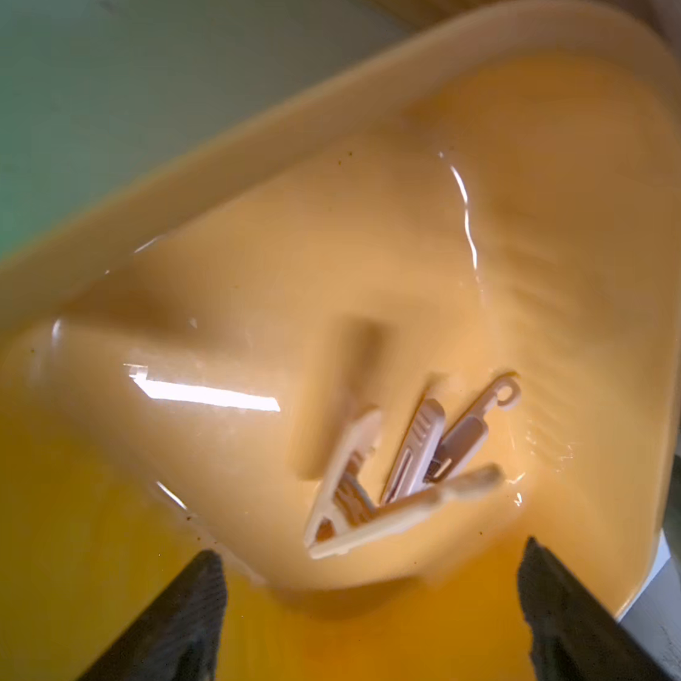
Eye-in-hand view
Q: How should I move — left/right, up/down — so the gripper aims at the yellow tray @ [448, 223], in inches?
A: The offset is 1 inch right and 2 inches up.
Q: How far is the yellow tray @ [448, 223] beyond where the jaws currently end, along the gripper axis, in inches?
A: 3 inches in the pointing direction.
